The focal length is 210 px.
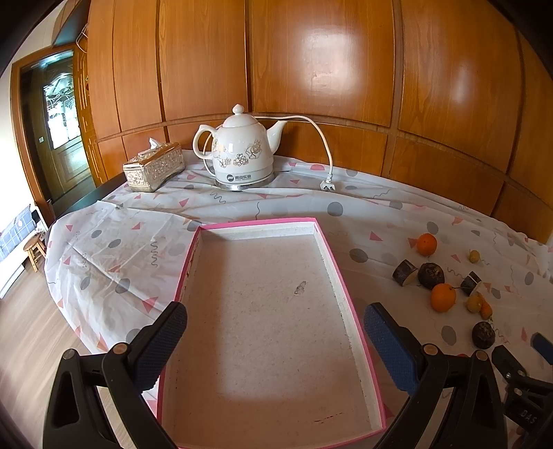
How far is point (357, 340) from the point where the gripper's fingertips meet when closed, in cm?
11.0

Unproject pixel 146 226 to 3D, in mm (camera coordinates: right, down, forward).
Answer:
(-265, -30, 381)

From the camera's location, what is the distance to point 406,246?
322mm

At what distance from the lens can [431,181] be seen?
1.403 ft

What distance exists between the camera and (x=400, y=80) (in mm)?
319

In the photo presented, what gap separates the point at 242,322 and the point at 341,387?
126 mm

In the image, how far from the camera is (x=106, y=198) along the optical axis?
0.522 metres

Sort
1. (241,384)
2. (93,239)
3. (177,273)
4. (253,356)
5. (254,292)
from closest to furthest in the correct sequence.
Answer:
(241,384) → (253,356) → (254,292) → (177,273) → (93,239)

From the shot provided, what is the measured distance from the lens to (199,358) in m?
0.184

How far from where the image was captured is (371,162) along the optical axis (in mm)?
478

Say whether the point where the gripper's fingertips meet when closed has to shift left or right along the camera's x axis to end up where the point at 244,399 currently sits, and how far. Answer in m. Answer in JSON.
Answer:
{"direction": "left", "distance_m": 0.027}

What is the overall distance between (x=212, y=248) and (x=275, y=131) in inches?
12.18

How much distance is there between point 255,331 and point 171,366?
98 mm

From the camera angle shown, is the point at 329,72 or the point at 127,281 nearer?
the point at 127,281

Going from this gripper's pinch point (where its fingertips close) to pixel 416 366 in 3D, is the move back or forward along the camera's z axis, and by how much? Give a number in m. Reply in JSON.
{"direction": "back", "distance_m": 0.077}

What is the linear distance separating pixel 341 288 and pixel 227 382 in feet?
0.514

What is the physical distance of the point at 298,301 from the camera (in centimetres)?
24.1

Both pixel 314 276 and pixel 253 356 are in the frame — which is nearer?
pixel 253 356

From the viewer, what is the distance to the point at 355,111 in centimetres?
41.6

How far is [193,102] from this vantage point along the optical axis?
21.69 inches

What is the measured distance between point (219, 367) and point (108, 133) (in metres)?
1.276

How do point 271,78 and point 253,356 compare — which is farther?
point 271,78

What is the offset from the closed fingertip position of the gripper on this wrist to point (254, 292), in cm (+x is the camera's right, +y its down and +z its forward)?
(-2.4, 2.8, 12.3)

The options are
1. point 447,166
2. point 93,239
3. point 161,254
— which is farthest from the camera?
point 447,166

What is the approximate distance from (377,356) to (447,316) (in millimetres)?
133

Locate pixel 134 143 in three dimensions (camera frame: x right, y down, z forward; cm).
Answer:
(-65.7, -45.6, 75.8)

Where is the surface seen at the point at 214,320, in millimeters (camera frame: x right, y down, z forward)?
(-68, 90, 221)
